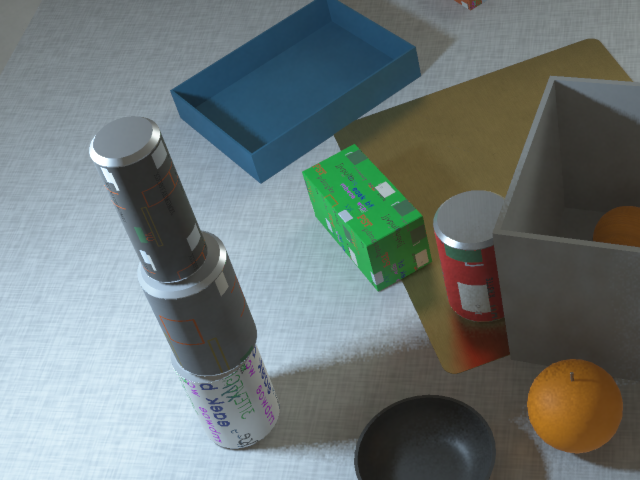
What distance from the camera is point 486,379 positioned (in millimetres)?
1062

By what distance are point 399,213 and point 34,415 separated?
0.408 meters

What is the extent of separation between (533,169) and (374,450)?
0.284 meters

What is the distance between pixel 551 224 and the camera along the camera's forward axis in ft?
3.717

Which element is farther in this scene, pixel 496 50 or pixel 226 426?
pixel 496 50

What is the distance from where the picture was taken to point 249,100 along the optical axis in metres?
1.409

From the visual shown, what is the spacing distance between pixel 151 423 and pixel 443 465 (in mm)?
286

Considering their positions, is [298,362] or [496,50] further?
[496,50]

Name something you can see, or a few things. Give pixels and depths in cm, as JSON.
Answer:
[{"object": "can", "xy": [204, 314], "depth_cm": 92.9}]

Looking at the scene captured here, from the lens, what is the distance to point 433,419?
102.6cm

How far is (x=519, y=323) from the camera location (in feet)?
3.366

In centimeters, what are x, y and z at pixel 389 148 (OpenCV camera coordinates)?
(7.7, -10.2, 130.2)

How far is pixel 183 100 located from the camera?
136.9 cm

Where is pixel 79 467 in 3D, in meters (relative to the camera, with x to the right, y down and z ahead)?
(-0.224, 0.212, 1.090)

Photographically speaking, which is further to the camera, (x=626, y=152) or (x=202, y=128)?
(x=202, y=128)

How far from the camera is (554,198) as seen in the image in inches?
44.49

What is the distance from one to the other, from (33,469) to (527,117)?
639mm

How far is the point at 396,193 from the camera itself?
1152 mm
